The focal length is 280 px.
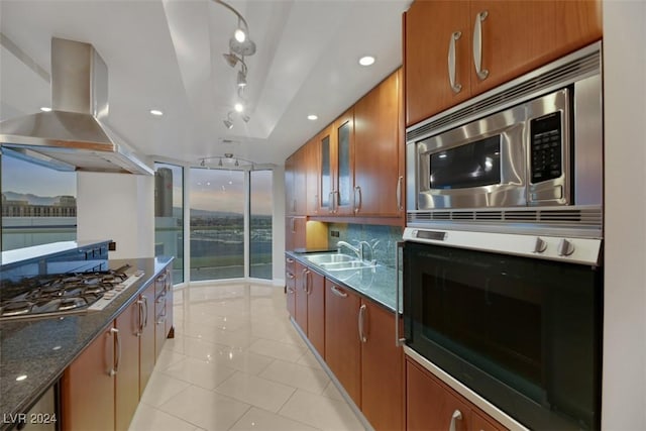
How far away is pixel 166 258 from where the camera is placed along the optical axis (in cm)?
334

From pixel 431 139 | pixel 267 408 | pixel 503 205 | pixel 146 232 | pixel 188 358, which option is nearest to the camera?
pixel 503 205

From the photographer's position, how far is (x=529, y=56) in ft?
2.65

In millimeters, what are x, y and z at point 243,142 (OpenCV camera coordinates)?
(-1103, -1012, 3889)

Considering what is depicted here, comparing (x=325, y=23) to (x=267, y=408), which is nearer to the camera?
(x=325, y=23)

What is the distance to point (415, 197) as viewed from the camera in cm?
128

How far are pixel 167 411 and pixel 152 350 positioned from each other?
57 cm

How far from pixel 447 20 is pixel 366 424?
2269mm

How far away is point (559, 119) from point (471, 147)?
0.93 ft

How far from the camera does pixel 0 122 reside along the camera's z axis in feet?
5.03

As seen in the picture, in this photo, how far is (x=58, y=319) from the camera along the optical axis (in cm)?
140

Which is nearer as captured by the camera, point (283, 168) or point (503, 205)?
point (503, 205)

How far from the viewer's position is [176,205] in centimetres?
542

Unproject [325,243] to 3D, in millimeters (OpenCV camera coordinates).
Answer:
(37, 418, 4133)

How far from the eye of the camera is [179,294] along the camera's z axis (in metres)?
5.07

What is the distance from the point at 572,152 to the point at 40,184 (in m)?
4.56

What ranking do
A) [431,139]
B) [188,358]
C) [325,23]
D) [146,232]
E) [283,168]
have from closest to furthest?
[431,139]
[325,23]
[188,358]
[146,232]
[283,168]

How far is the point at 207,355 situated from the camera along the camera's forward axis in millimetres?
2846

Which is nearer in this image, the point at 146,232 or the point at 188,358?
the point at 188,358

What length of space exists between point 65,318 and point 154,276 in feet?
3.32

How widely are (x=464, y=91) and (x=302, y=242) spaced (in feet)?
11.0

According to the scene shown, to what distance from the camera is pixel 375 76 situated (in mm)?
1968

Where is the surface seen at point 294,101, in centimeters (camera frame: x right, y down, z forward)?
(-25, -99, 242)
